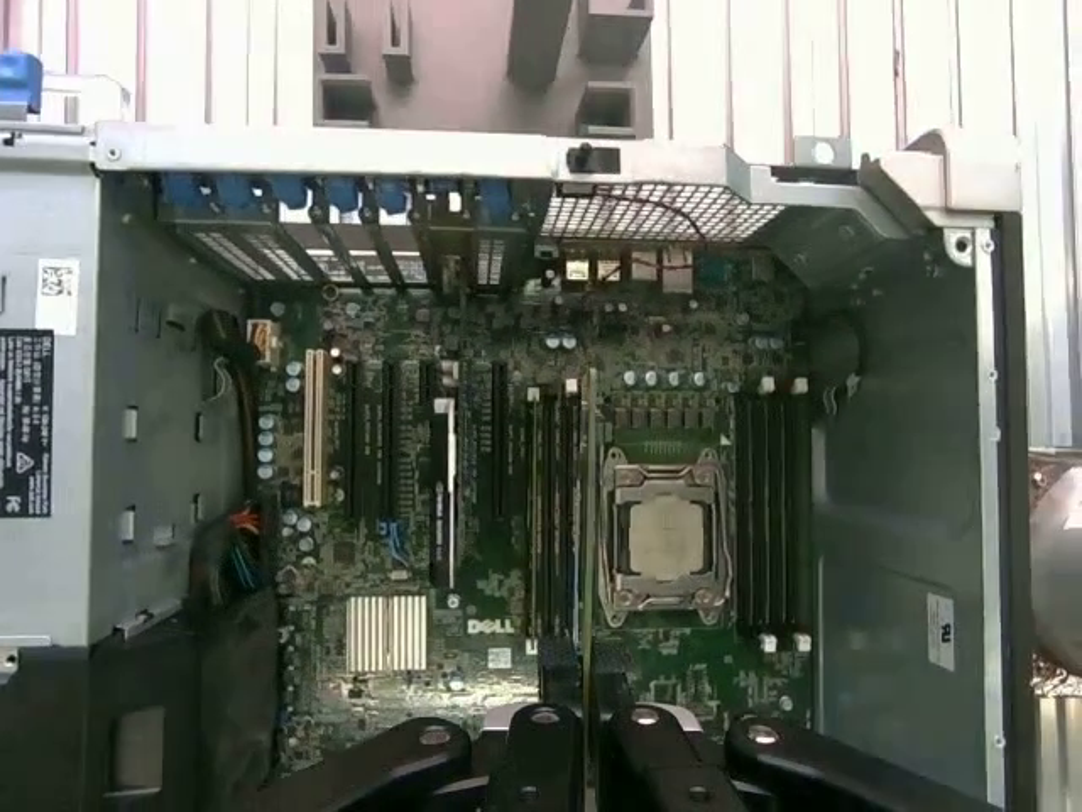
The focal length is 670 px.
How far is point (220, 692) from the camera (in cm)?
27.5
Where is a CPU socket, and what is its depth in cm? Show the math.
Position in the image: (663, 516)
Endpoints: (664, 466), (664, 609)
Size in the image = 609 − 466 = 143 px
True size ≈ 8.2 cm
Distance from the camera = focal length × true size ÷ size in the image = 670 × 8.2 ÷ 143 = 38.4 cm
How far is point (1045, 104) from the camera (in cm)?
44.4
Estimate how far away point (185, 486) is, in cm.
30.1
